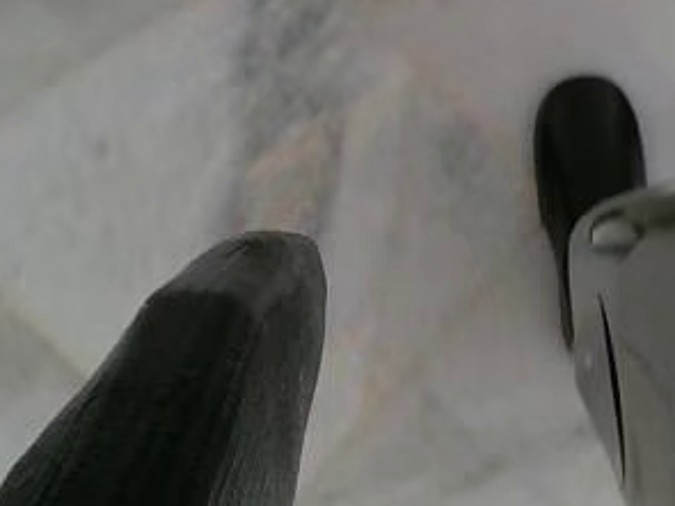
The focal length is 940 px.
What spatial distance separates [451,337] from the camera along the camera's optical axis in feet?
2.130

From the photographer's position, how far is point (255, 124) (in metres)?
0.649

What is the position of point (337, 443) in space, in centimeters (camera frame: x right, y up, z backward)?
(0.2, -13.5, -67.9)

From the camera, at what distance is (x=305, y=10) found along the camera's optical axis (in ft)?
2.061

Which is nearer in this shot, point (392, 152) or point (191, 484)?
point (191, 484)

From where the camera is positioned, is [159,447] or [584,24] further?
[584,24]

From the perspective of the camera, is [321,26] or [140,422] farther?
[321,26]

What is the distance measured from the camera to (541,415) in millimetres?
646

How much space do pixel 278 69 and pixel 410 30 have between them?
94mm

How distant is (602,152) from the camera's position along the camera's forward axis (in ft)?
1.907

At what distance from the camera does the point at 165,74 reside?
655 millimetres

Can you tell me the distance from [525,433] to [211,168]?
11.29 inches

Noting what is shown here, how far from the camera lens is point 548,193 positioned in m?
0.609

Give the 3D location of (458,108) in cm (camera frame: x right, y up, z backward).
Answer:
(8.2, 9.7, -62.1)

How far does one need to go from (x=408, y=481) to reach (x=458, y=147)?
0.792ft

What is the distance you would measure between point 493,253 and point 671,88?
0.540 ft

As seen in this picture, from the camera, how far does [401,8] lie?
24.25 inches

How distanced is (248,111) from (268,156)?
34 millimetres

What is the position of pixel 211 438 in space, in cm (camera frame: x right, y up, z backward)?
(-0.8, -1.3, -6.6)

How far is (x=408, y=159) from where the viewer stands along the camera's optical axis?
633mm

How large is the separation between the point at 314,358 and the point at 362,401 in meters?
0.576
